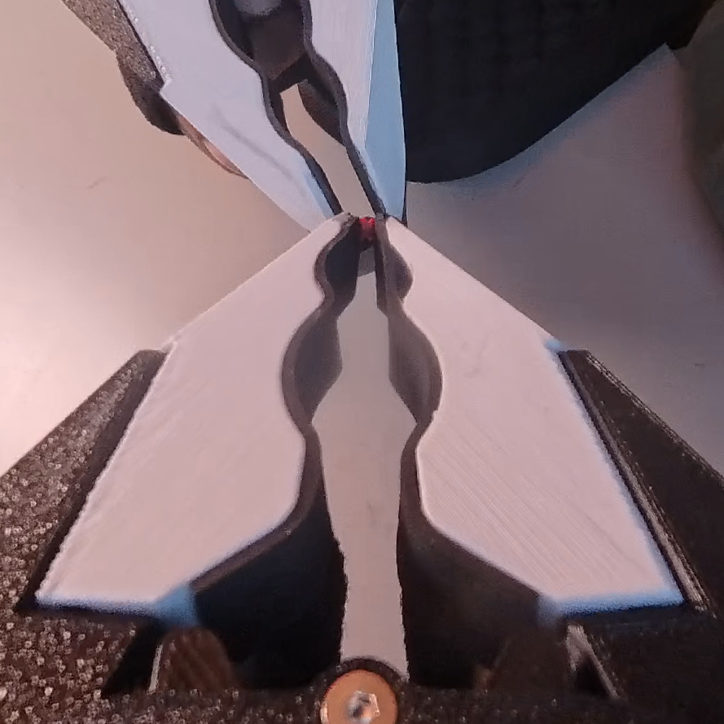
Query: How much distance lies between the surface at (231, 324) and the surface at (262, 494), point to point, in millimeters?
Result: Taking depth into account, the surface at (231, 324) and the surface at (262, 494) are 35 millimeters apart.
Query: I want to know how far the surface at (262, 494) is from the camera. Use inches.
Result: The estimated depth of the surface at (262, 494) from the camera is 3.0 inches.
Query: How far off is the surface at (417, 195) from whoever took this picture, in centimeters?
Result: From the lens, the surface at (417, 195) is about 26.0 centimeters away.
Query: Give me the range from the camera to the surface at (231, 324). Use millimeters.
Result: The surface at (231, 324) sits 103 millimeters from the camera.
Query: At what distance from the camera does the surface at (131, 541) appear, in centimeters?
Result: Along the camera's viewing axis, the surface at (131, 541) is 7.3 centimeters out.
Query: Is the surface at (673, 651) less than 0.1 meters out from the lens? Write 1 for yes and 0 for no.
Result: 1
